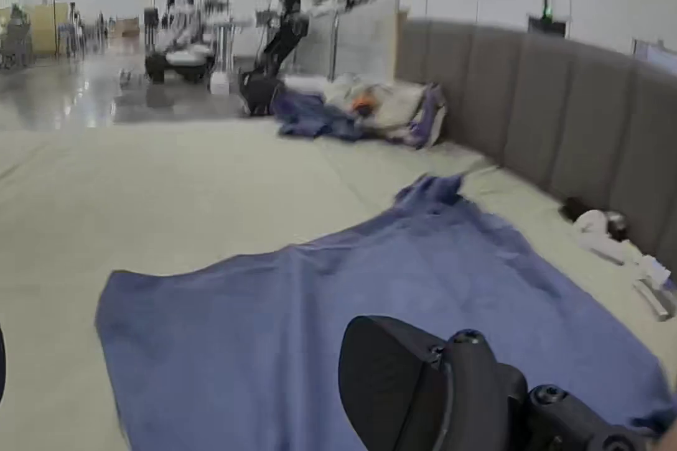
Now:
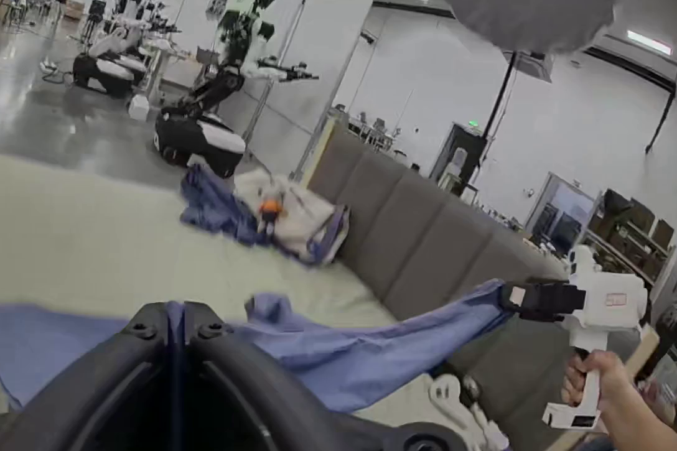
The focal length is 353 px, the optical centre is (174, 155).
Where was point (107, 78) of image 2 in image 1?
[181, 67]
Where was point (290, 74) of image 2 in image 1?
[349, 2]
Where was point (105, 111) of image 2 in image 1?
[189, 99]
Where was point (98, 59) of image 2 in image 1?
[166, 53]
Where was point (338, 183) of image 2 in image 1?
[420, 65]
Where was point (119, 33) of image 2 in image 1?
[177, 24]
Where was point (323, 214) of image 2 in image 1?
[415, 96]
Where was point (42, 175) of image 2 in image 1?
[138, 131]
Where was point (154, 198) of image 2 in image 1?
[248, 127]
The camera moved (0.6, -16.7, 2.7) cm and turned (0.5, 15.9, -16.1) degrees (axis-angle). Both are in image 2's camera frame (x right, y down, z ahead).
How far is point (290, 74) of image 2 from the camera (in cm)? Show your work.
Same point in image 1: (349, 2)
Lens distortion: too large to triangulate
Depth by eye ≈ 250.6 cm
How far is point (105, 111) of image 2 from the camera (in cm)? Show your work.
Same point in image 1: (189, 99)
Lens distortion: small
Without the rotation = (189, 99) rotated by (-0.5, -15.9, 16.1) degrees = (106, 94)
Shift in y = 94 - 111 = -17 px
Pixels from centre = 94 - 155 = -61 px
Depth = (focal length × move down - pixels from centre × move ahead) / shift = (353 × (-16.7) - (-61) × 2.7) / (-17) = (-5895.1 - (-164.7)) / (-17) = -5730.4 / (-17) = 337.1 cm
